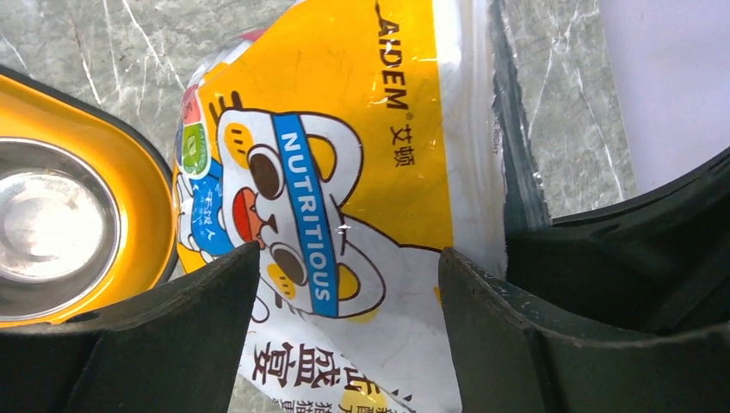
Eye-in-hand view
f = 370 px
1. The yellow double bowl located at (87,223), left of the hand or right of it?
left
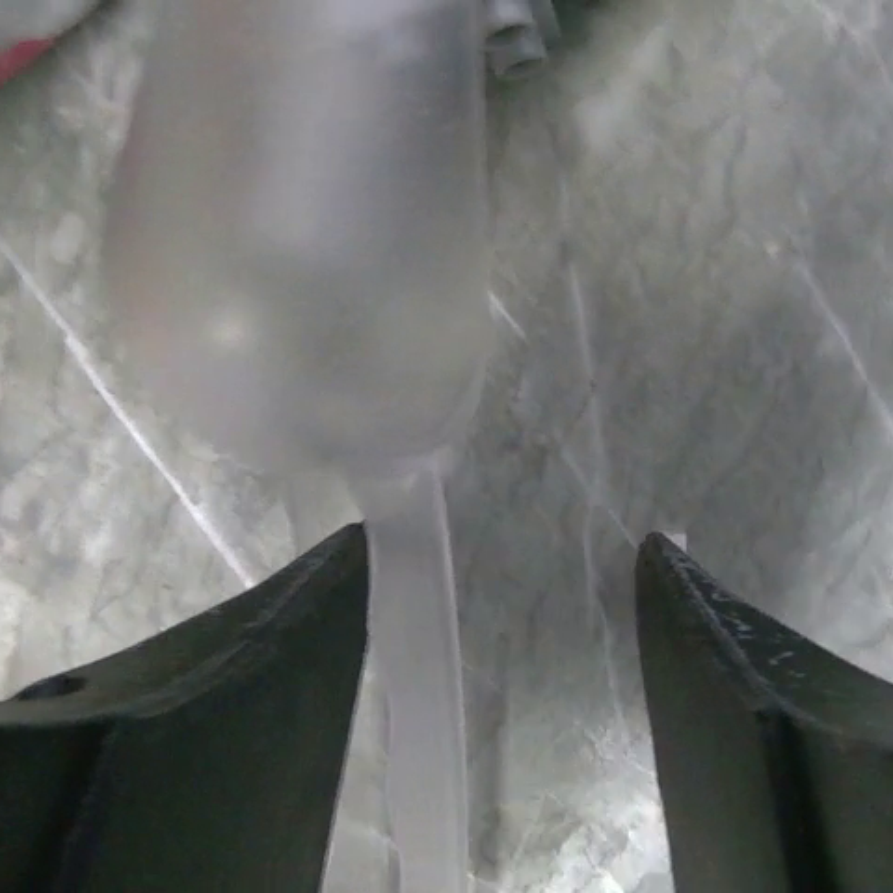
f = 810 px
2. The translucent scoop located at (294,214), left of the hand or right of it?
left
